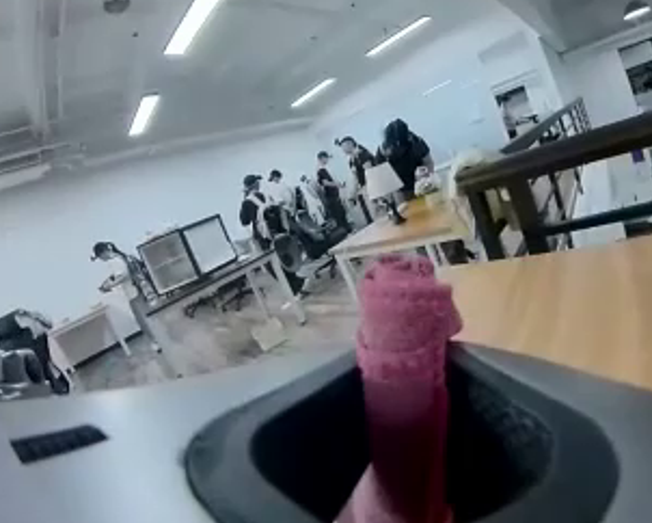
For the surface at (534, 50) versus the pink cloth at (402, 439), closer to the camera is the pink cloth at (402, 439).
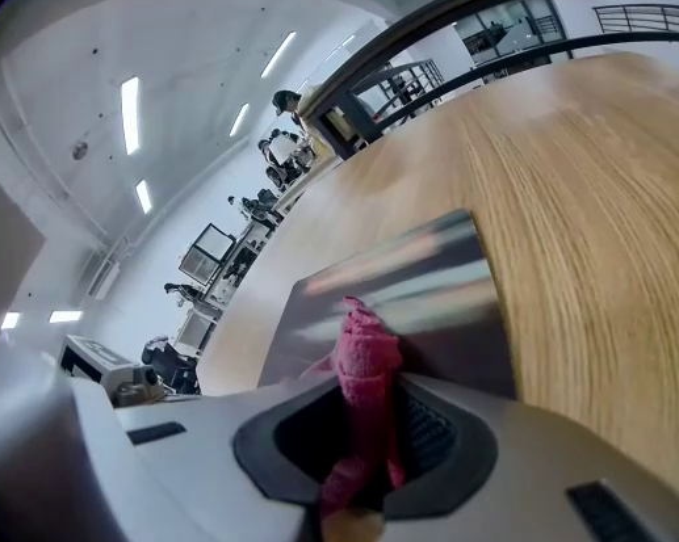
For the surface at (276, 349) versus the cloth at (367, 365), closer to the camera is the cloth at (367, 365).
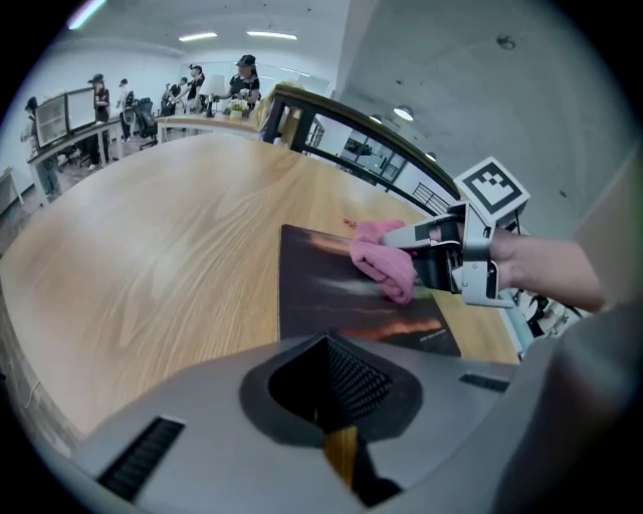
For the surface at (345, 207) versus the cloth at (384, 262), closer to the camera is the cloth at (384, 262).
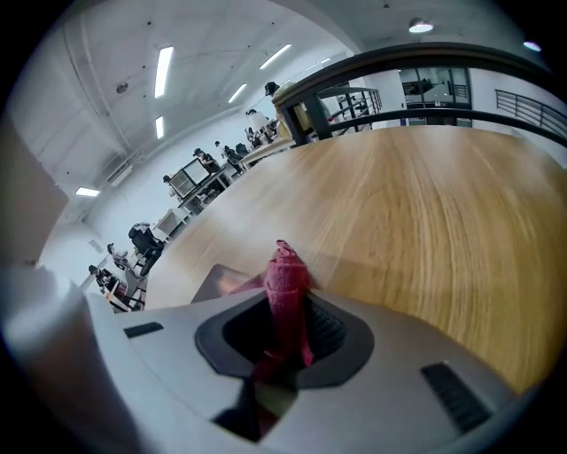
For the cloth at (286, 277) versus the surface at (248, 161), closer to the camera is the cloth at (286, 277).
